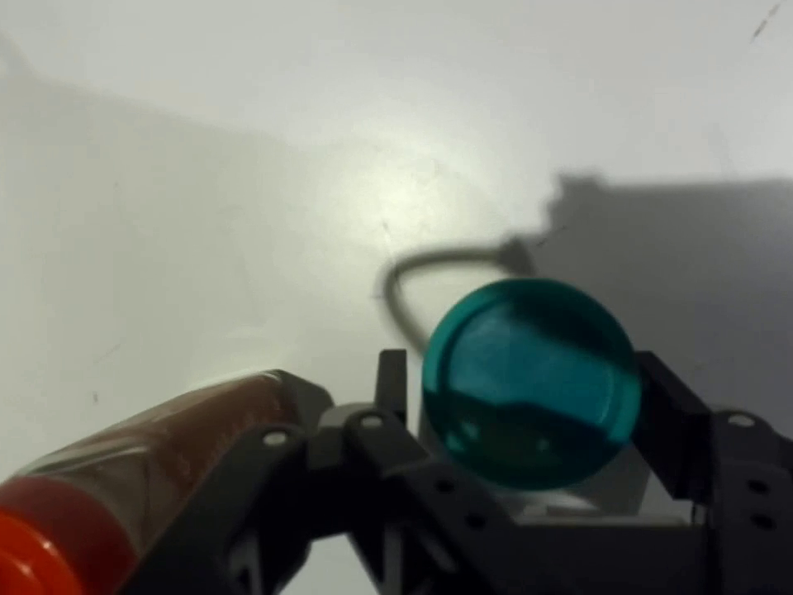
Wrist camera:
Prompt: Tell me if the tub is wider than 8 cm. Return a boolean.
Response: False

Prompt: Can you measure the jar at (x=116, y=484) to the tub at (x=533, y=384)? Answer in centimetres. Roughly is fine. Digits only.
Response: 10

